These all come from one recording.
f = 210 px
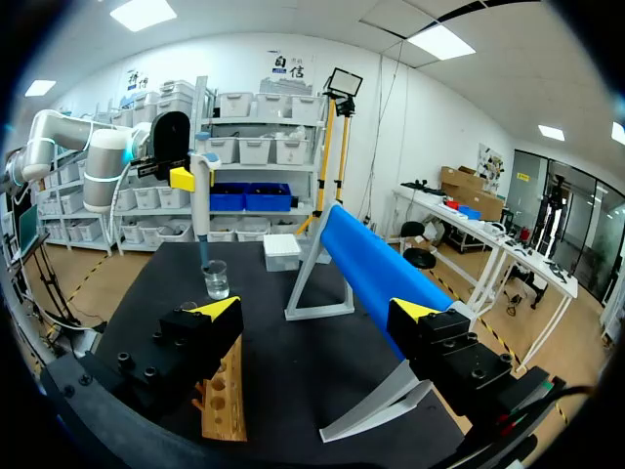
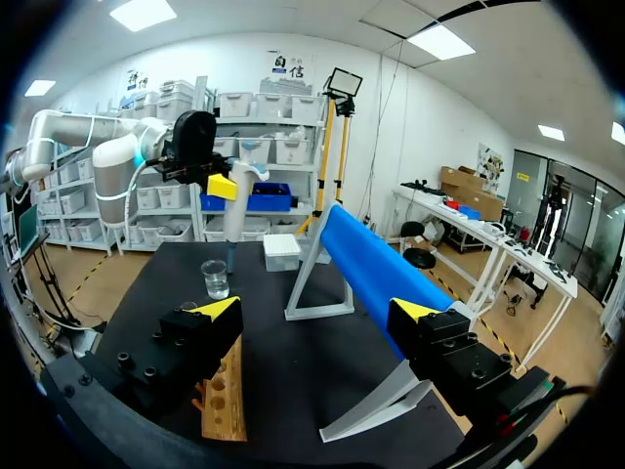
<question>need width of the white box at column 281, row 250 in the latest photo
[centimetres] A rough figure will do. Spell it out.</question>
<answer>Eleven centimetres.</answer>
